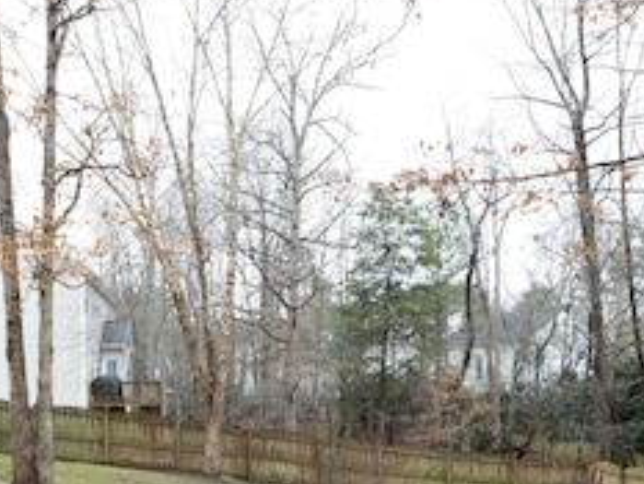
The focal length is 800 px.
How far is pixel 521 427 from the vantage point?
26060 mm

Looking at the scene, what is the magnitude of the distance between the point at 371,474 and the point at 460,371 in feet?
21.8

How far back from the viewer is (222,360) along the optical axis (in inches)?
774

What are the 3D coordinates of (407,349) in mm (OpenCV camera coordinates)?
(2956, 3851, 27707)

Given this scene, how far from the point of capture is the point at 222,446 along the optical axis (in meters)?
19.4

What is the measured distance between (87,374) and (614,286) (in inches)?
787

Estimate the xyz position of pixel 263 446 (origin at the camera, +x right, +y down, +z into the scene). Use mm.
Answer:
(-1477, 5179, 19568)

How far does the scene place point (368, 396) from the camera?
27.7 metres

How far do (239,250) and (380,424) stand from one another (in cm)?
994

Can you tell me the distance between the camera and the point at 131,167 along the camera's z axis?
1631 cm

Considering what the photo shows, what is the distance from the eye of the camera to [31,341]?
29.6m

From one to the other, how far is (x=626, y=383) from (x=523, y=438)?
3736 mm

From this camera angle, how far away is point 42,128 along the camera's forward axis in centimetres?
1250

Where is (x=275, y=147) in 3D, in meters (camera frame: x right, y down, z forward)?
(-1.34, -2.47, 23.12)

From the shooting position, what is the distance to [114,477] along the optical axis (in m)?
16.2

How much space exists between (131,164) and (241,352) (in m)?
14.4

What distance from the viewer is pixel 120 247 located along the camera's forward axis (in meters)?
26.7

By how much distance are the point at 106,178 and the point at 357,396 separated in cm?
1497
